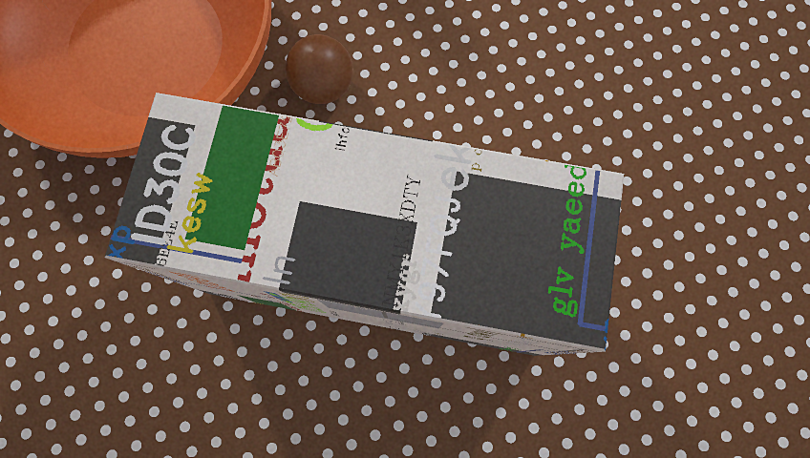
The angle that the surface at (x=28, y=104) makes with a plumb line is 48 degrees.
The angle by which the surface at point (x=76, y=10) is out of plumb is 64 degrees.
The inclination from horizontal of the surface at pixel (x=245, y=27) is 33 degrees.
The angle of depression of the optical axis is 77 degrees.
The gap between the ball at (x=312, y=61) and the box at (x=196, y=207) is 2.0 inches.
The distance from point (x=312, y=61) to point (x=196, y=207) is 5.3 inches.
